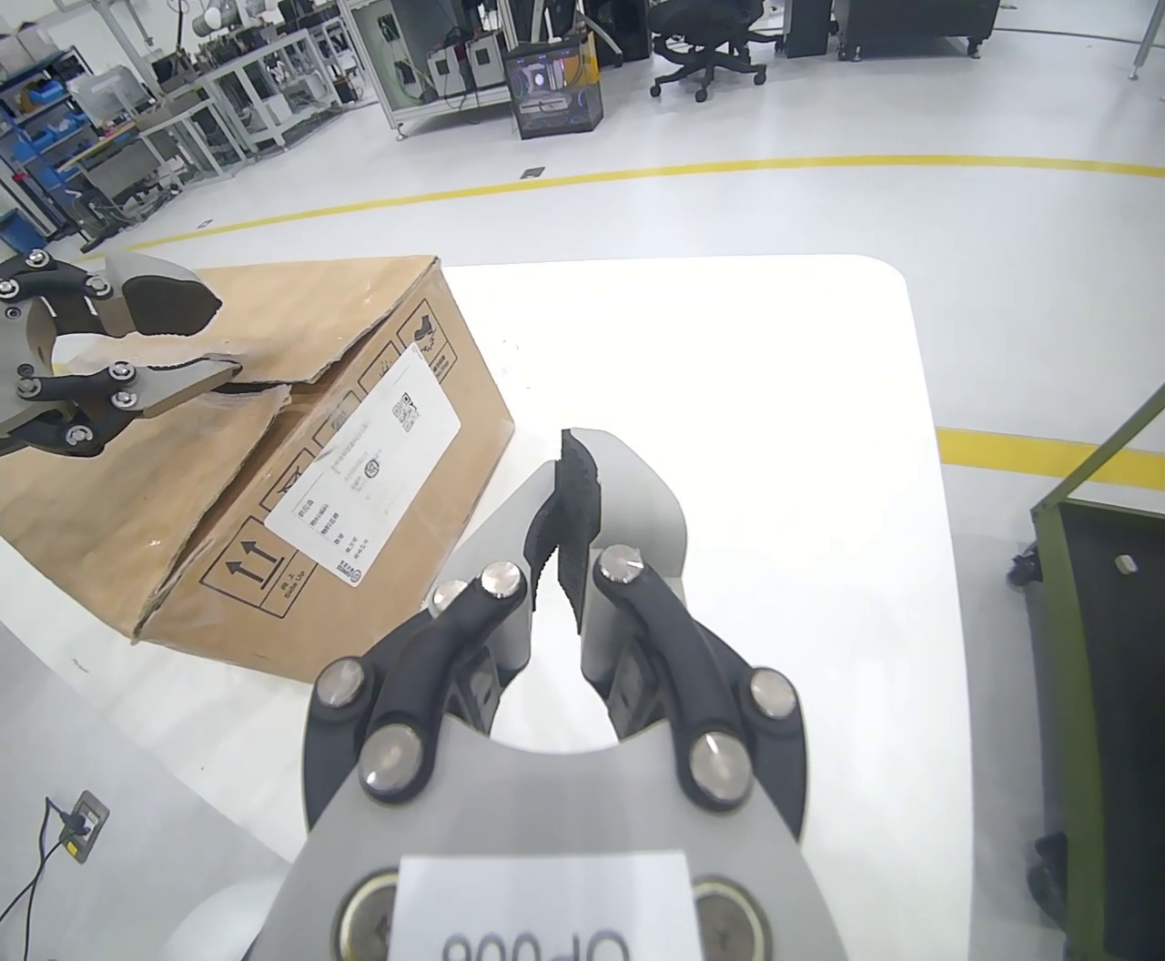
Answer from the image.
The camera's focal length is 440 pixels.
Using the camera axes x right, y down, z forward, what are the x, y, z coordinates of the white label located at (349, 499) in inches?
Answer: (-4.5, 0.7, 9.4)
